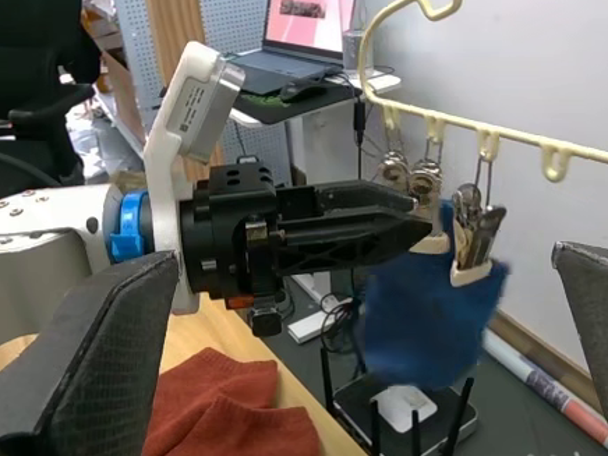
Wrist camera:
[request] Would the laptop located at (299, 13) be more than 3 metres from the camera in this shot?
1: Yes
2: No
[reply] 2
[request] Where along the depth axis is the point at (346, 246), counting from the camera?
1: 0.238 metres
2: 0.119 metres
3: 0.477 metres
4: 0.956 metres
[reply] 1
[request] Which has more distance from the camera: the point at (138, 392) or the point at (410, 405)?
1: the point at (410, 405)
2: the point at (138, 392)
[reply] 1
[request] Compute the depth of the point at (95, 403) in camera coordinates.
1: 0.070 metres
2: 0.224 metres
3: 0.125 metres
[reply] 1
